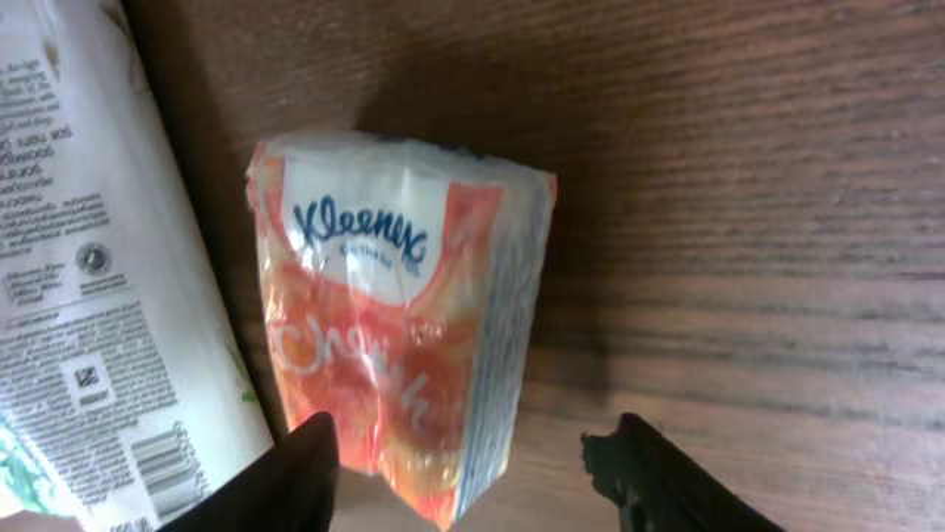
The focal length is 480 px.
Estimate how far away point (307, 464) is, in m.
0.078
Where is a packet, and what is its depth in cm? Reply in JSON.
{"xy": [402, 222], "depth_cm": 7.9}
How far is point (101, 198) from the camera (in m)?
0.116
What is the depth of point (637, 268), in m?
0.093
